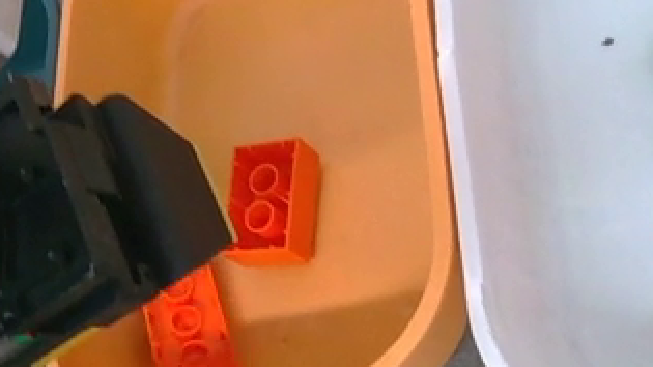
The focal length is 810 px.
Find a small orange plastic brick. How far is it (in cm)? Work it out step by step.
Pixel: (276, 175)
Edges: (268, 265), (278, 141)
Span in the image = √((278 - 268)² + (265 - 141)²) = 124 px
Physical span ≈ 5.2 cm
Depth = focal length × physical span / span in the image = 810 × 5.2 / 124 = 34.0 cm
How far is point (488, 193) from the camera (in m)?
0.252
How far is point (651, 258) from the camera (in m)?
0.268
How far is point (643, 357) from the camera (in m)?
0.260
